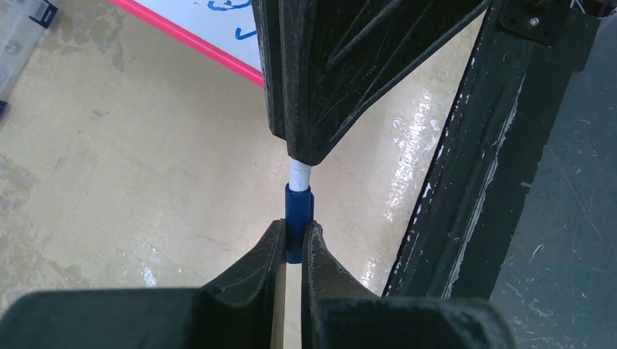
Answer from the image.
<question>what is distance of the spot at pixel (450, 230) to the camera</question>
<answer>about 349 millimeters</answer>
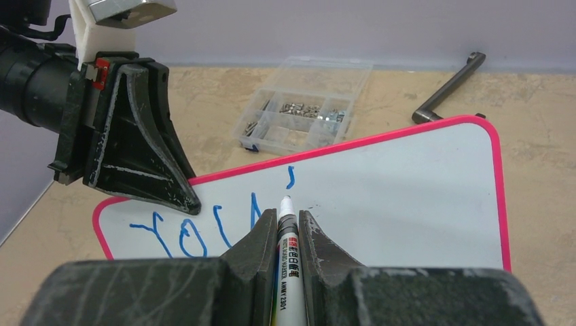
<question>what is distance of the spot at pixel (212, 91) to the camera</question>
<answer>about 688 millimeters</answer>
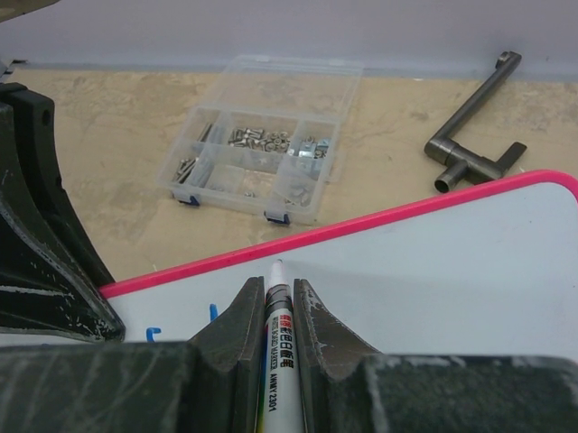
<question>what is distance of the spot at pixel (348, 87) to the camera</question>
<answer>about 546 millimeters</answer>
